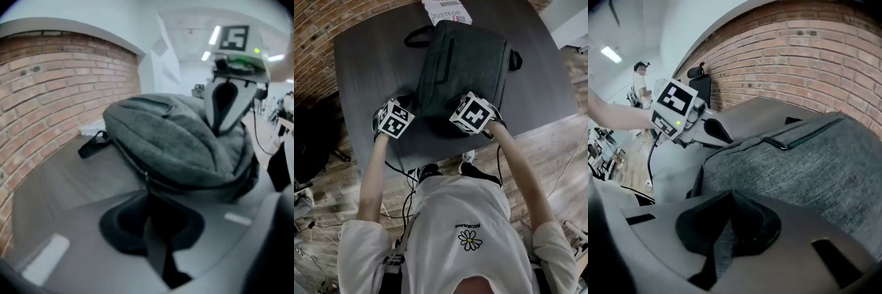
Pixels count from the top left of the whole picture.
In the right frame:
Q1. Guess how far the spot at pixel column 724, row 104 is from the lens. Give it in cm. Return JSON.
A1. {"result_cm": 107.4}

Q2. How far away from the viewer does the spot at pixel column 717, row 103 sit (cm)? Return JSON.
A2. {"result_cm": 119.6}

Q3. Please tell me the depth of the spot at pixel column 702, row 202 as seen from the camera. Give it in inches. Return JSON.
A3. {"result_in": 2.8}

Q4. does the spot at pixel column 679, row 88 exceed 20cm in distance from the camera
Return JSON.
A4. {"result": false}

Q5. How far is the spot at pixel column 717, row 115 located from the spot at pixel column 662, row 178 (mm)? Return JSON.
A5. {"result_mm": 256}

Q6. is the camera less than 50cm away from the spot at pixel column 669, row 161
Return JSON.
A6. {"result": true}

